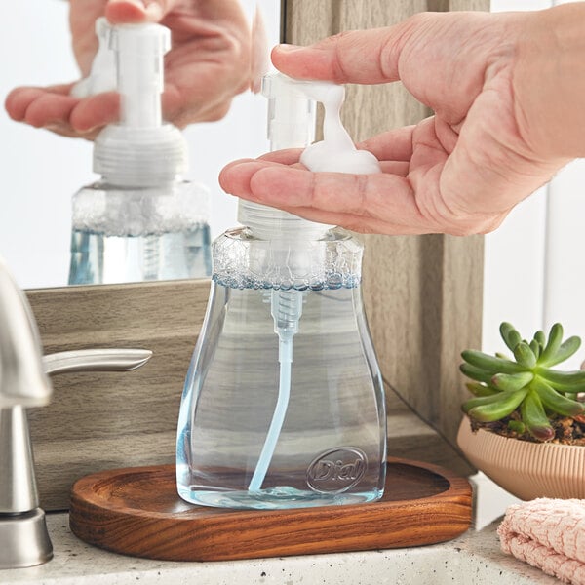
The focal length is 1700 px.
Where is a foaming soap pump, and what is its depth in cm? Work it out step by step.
Location: (285, 346)
Opposite edges: (273, 507), (308, 83)
Span in the image = sqrt((308 - 273)^2 + (507 - 83)^2) = 425 px
Actual span ≈ 17.1 cm
Distance from the camera = focal length * actual span / span in the image = 1700 * 17.1 / 425 = 68.4 cm
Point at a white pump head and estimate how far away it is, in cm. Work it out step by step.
Location: (302, 136)
Opposite edges: (287, 235), (318, 81)
Span in the image = sqrt((318 - 287)^2 + (235 - 81)^2) = 157 px
Actual span ≈ 6.2 cm
Distance from the camera = focal length * actual span / span in the image = 1700 * 6.2 / 157 = 67.1 cm
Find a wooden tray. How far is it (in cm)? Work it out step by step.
Location: (259, 532)
Opposite edges: (69, 521), (470, 515)
Span in the image = sqrt((470 - 69)^2 + (521 - 515)^2) = 401 px
Actual span ≈ 15.8 cm
Distance from the camera = focal length * actual span / span in the image = 1700 * 15.8 / 401 = 67.0 cm
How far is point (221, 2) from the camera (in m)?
0.712
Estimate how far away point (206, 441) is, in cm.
68.7
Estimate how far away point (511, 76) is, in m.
0.598
